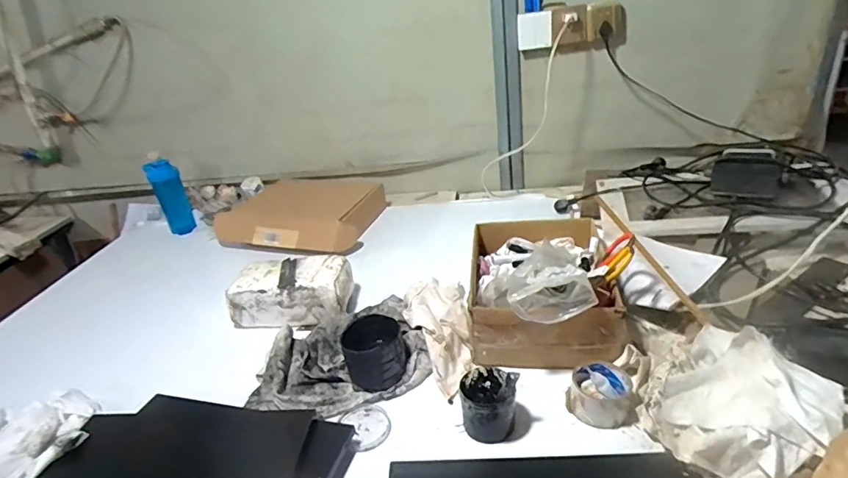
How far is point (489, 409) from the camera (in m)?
0.686
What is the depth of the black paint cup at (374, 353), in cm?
84.1
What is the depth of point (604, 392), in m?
0.714
